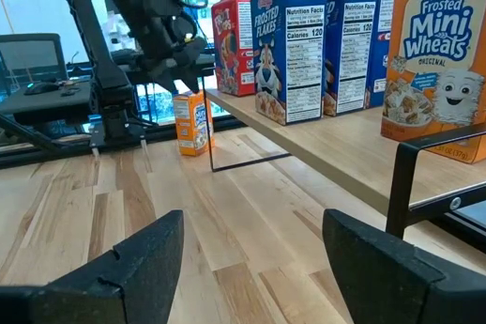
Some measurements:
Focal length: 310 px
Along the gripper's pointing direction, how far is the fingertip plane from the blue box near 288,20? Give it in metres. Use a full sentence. The blue box near 288,20 lies ahead of the gripper tips, along the gripper axis, by 0.183 metres.
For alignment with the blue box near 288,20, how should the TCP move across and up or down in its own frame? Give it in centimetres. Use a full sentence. To line the gripper up with the blue box near 288,20 in its own frame, it should move 4.0 centimetres right and 8.4 centimetres up.
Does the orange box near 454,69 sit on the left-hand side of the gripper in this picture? no
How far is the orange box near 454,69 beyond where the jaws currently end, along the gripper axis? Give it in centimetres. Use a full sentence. Projected onto the approach axis, the distance from the fingertips to the orange box near 454,69 comes to 9.6 centimetres.
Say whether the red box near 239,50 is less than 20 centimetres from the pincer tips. no
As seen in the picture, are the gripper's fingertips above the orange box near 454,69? No.
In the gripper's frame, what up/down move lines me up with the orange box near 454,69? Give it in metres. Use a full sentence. The TCP, moving up or down in the gripper's own frame to center on the orange box near 454,69, needs to go 0.048 metres up.
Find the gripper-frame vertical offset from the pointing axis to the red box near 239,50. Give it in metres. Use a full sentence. The up/down offset of the red box near 239,50 from the tool axis, in the gripper frame, is 0.063 metres up.
